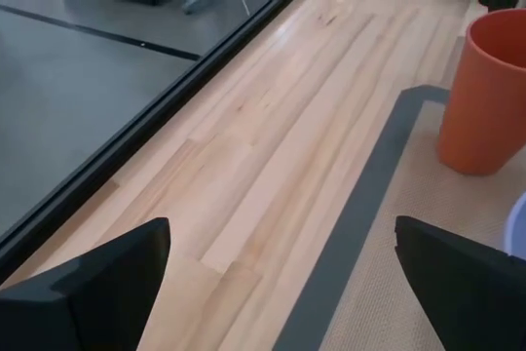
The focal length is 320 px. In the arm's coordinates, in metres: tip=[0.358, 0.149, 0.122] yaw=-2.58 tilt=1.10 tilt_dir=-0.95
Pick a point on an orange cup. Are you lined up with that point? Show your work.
Orange cup: pixel (510, 74)
Where the gripper would land, going straight down: (293, 342)
Gap right in the image: about 0.143 m
Gap up in the image: about 0.116 m
Image right, in the arm's axes = (cos(yaw), sin(yaw)) = (cos(-2.58), sin(-2.58)) = (-0.846, -0.533)
Image up, in the arm's axes = (-sin(yaw), cos(yaw)) = (0.533, -0.846)
Move = gap right * image right + gap up * image up = 0.143 * (-0.846, -0.533) + 0.116 * (0.533, -0.846) = (-0.059, -0.174) m
Goal = tip + move = (0.358, 0.149) + (-0.059, -0.174) = (0.299, -0.025) m
Length of the move = sqrt((-0.059)^2 + (-0.174)^2) = 0.184 m
Lined up (within 0.02 m)? 0.184 >= 0.02, so no
